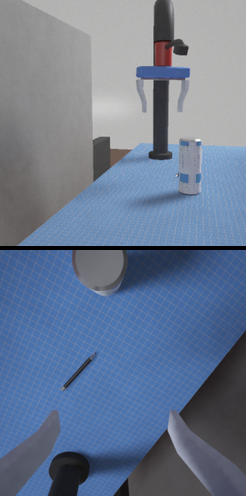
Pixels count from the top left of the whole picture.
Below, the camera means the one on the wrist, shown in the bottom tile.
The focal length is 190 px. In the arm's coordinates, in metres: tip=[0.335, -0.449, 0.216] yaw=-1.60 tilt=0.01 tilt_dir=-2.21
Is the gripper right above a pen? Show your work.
Pen: at (77, 372)
Spot straight below the gripper: (113, 361)
Gap right in the image ≈ -0.067 m
Gap up in the image ≈ -0.020 m
Image right, in the arm's axes = (cos(yaw), sin(yaw)) = (cos(-1.60), sin(-1.60)) = (-0.029, -1.000)
Image up, in the arm's axes = (-sin(yaw), cos(yaw)) = (1.000, -0.029)
Move = gap right × image right + gap up × image up = -0.067 × (-0.029, -1.000) + (-0.020) × (1.000, -0.029) = (-0.018, 0.068) m
Target = tip + move = (0.335, -0.449) + (-0.018, 0.068) = (0.317, -0.381) m
Distance to move = √((-0.018)² + 0.068²) = 0.070 m
Lined up (within 0.02 m)? 0.070 ≥ 0.02, so no
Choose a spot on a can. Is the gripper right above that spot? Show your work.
Can: at (100, 269)
Spot straight below the gripper: (113, 361)
Gap right in the image ≈ -0.013 m
Gap up in the image ≈ 0.132 m
Image right, in the arm's axes = (cos(yaw), sin(yaw)) = (cos(-1.60), sin(-1.60)) = (-0.029, -1.000)
Image up, in the arm's axes = (-sin(yaw), cos(yaw)) = (1.000, -0.029)
Move = gap right × image right + gap up × image up = -0.013 × (-0.029, -1.000) + 0.132 × (1.000, -0.029) = (0.132, 0.009) m
Target = tip + move = (0.335, -0.449) + (0.132, 0.009) = (0.467, -0.440) m
Distance to move = √(0.132² + 0.009²) = 0.132 m
Lined up (within 0.02 m)? 0.132 ≥ 0.02, so no
